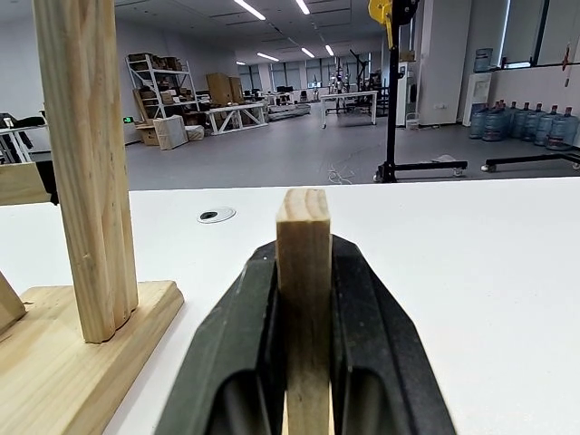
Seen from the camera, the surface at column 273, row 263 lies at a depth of 75 millimetres.
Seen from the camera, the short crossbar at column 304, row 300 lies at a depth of 67 millimetres.
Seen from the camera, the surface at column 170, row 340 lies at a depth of 192 millimetres.
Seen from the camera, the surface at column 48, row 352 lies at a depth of 171 millimetres.
